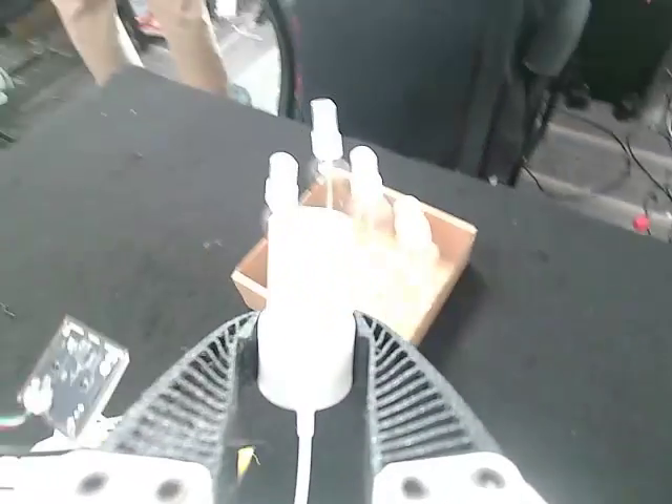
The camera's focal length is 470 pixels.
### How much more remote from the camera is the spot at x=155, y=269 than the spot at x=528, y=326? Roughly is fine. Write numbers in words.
Eight centimetres.

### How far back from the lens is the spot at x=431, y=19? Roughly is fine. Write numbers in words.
Fifty-nine centimetres.

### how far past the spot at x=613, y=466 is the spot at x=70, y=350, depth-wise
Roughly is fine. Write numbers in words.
Ten centimetres.

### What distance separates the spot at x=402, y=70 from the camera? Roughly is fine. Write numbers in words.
Sixty-seven centimetres.

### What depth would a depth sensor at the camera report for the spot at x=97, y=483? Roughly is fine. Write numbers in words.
Seven centimetres.

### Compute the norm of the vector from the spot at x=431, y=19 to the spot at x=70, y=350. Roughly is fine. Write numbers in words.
Fifty-four centimetres.

